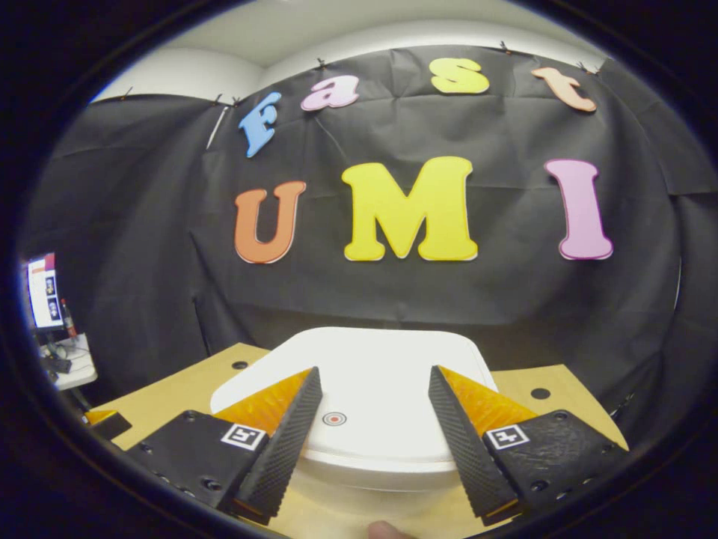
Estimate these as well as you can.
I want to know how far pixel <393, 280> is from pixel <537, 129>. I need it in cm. 65.1 cm
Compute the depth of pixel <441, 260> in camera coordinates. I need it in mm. 558 mm
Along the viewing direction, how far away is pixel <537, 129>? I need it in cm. 39.8 cm
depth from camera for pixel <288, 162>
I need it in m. 0.718 m
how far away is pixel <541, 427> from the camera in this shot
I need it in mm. 48 mm
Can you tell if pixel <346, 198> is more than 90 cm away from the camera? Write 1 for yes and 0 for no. 0
